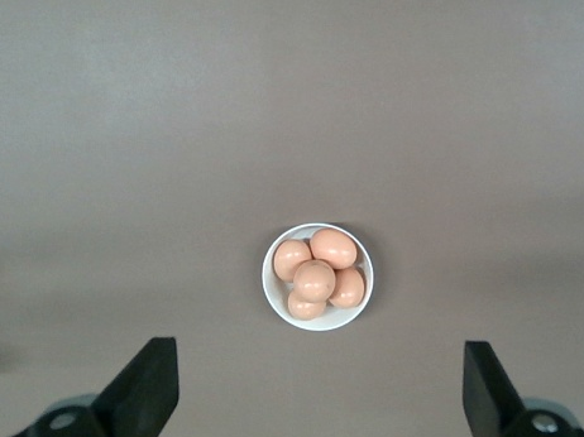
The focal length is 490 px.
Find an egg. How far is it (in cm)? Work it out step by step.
Pixel: (333, 246)
Edges: (313, 236), (354, 260)
Span in the image = √((354 − 313)² + (260 − 236)²) = 48 px
Actual span ≈ 5.0 cm
Depth = focal length × actual span ÷ span in the image = 490 × 5.0 ÷ 48 = 51.0 cm
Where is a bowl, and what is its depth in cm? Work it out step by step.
Pixel: (335, 317)
Edges: (262, 276), (373, 276)
Span in the image = 373 − 262 = 111 px
Actual span ≈ 12.1 cm
Depth = focal length × actual span ÷ span in the image = 490 × 12.1 ÷ 111 = 53.4 cm
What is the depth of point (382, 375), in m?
0.580
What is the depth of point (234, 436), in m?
0.595
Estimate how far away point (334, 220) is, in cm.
55.8
